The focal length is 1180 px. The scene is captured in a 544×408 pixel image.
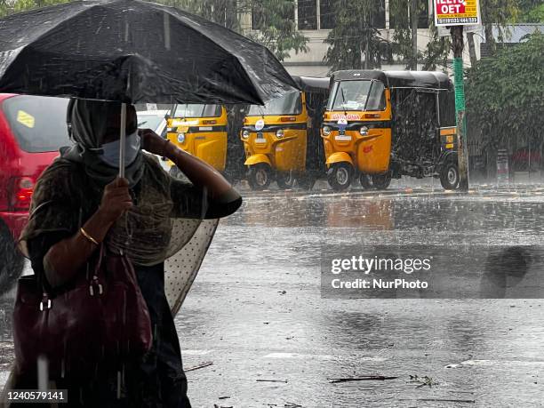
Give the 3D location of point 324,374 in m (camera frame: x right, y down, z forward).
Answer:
(0.31, 1.00, 6.92)

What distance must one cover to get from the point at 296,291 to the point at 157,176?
6.41m

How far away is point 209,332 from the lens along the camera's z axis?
331 inches

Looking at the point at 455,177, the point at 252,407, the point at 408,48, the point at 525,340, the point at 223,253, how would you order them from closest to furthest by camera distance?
the point at 252,407, the point at 525,340, the point at 223,253, the point at 455,177, the point at 408,48

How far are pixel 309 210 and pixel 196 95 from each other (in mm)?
15631

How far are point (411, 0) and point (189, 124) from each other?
44.6 feet

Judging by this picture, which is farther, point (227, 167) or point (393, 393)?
point (227, 167)

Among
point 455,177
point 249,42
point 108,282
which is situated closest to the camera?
point 108,282

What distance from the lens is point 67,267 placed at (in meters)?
3.50

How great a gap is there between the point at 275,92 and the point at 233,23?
35.6 meters

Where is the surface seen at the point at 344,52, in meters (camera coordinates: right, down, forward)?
(2.67, -5.57, 43.31)

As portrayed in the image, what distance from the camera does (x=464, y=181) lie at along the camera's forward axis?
85.4ft

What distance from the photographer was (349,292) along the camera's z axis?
10352 millimetres

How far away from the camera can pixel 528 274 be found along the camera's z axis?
11320 mm

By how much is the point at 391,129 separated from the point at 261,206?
676 cm

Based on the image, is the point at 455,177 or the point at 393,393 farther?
the point at 455,177

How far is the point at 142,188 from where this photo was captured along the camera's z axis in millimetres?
3932

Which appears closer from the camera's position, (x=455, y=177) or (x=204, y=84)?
(x=204, y=84)

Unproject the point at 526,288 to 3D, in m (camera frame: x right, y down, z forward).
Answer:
(2.26, 0.75, 10.41)

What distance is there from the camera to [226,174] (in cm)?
2850

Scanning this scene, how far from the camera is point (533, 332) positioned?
8305 mm

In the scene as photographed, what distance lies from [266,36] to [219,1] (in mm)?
4685

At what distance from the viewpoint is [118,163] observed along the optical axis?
3.75 metres
